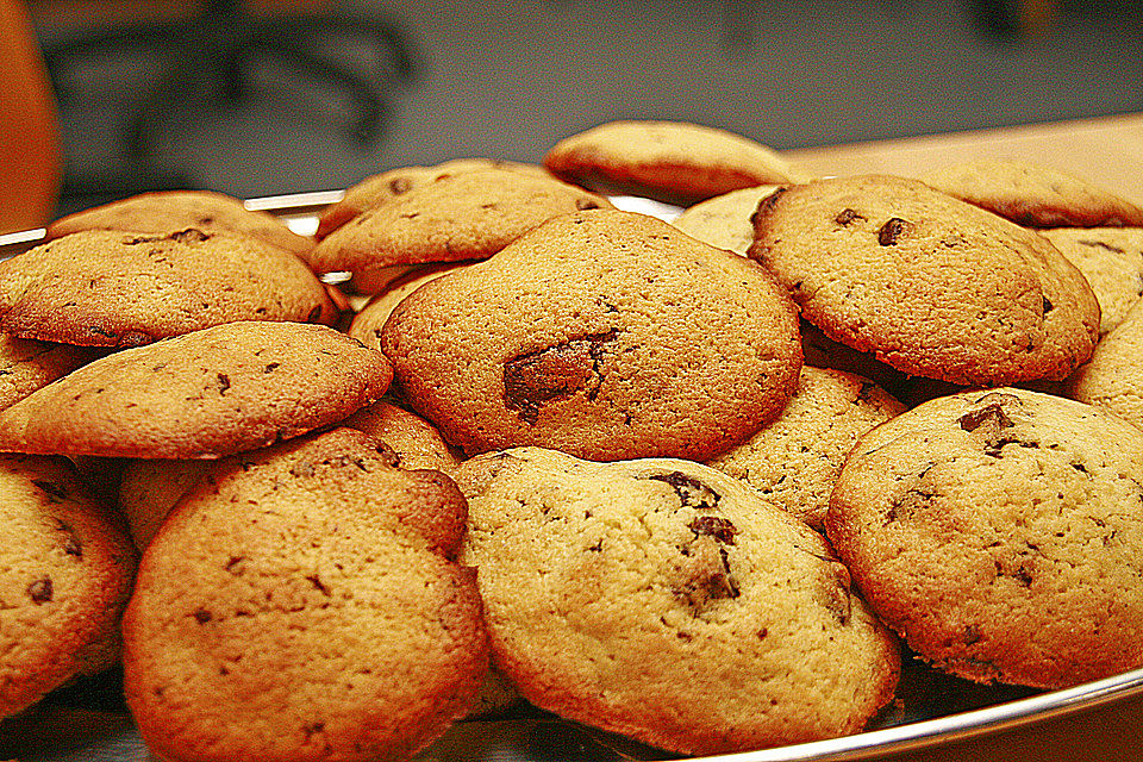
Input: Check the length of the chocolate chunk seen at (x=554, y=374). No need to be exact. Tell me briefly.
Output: close to 22 millimetres
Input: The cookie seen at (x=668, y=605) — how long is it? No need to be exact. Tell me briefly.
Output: About 72 millimetres, I think.
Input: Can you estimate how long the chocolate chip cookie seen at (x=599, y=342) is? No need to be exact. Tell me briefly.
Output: Around 74 millimetres, longest side.
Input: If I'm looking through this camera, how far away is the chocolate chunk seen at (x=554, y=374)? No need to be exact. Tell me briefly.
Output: It's 230 millimetres away.
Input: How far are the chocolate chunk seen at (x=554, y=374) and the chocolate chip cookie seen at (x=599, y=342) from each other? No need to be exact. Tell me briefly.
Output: Roughly 10 millimetres.
